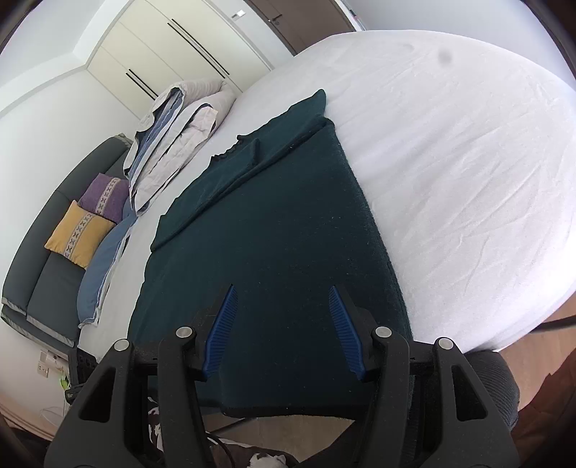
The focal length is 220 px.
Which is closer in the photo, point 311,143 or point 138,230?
point 311,143

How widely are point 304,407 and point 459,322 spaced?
10.7 centimetres

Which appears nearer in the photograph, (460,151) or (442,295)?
(442,295)

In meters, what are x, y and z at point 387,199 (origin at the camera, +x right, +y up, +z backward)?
(0.084, 0.027, -0.165)

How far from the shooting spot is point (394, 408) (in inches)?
1.60

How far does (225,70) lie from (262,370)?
2.45m

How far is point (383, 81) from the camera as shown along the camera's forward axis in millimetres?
271

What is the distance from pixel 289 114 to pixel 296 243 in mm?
300

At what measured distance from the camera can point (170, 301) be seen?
0.960 ft

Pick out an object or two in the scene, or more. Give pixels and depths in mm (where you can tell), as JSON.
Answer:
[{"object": "sweater", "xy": [274, 245], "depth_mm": 212}, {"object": "grey sofa", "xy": [43, 274]}]

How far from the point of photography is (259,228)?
0.795 feet

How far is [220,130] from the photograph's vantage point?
81.3 centimetres

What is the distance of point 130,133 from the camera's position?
1933 millimetres

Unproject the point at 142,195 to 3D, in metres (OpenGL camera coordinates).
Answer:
(-0.689, 0.189, -0.948)

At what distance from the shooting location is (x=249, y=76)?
184.9cm

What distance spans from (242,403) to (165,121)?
1.06 metres

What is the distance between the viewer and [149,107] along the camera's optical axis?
197.5cm

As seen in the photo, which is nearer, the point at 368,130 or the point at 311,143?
the point at 368,130
